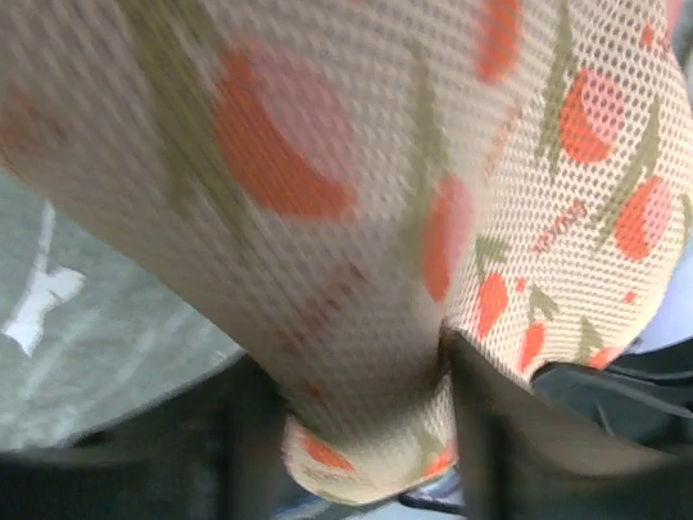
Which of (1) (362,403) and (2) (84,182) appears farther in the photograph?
(1) (362,403)

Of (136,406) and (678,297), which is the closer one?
(136,406)

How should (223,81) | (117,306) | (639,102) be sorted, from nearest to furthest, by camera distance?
(223,81)
(639,102)
(117,306)

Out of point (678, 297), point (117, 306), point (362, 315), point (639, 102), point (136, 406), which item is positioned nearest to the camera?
point (362, 315)

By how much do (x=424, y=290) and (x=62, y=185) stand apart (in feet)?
0.229

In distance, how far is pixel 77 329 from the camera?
0.185 metres

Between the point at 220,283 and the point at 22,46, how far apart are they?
0.150ft

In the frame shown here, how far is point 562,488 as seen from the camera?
0.202 feet

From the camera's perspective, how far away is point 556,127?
0.504 ft

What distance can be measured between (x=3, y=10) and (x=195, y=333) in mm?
151

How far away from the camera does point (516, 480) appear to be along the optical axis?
8.4cm

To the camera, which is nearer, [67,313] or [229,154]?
[229,154]

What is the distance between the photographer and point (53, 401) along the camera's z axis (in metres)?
0.198

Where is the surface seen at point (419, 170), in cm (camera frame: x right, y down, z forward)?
(1.5, -1.8, 11.2)

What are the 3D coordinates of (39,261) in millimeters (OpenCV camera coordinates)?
(-86, 1, 163)

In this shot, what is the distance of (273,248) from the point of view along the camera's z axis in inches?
3.98

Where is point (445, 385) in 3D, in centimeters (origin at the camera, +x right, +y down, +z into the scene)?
(2.5, 3.2, 13.7)

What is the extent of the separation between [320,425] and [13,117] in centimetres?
8.3

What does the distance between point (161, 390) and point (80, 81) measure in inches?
6.50

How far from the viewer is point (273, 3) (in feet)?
0.297

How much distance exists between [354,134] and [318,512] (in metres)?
0.350

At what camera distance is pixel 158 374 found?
8.64 inches

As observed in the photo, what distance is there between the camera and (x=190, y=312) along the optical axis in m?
0.207
